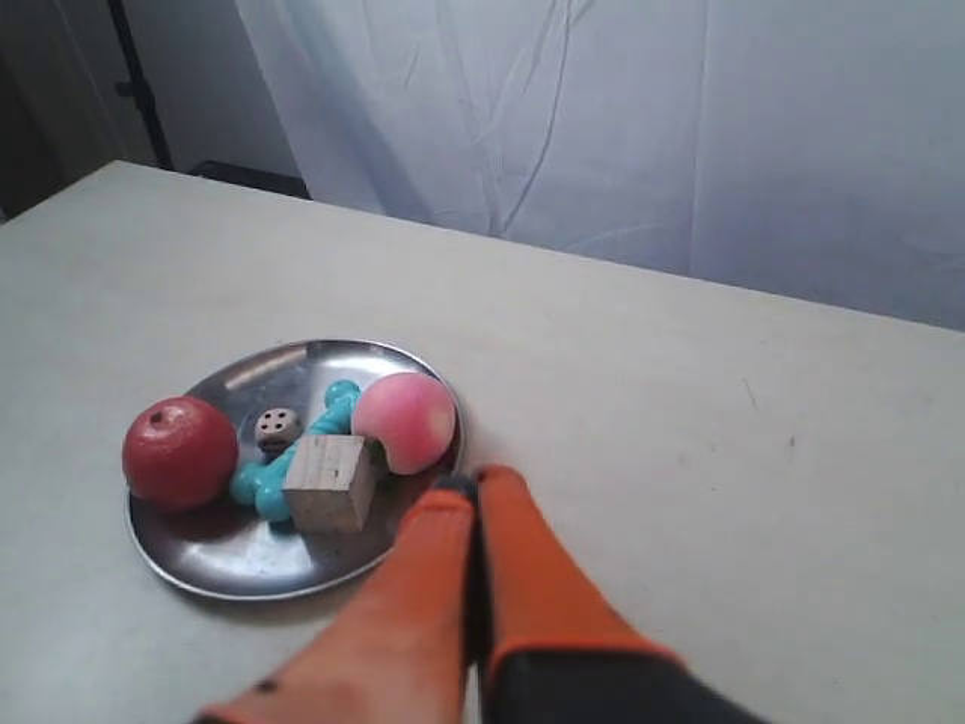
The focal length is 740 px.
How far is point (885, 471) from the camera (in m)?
0.54
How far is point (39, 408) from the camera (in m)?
0.67
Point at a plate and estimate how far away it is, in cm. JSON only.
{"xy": [228, 560], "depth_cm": 52.7}
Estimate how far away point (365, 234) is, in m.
0.85
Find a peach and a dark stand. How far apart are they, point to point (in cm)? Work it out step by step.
Peach: pixel (404, 424), depth ≈ 53.5 cm
Dark stand: pixel (137, 77), depth ≈ 108.0 cm
Gap across the image ≈ 61.6 cm
Depth gap = 108.0 - 53.5 = 54.5 cm
Distance = sqrt(gap across the image^2 + depth gap^2) = sqrt(61.6^2 + 54.5^2) = 82.2 cm
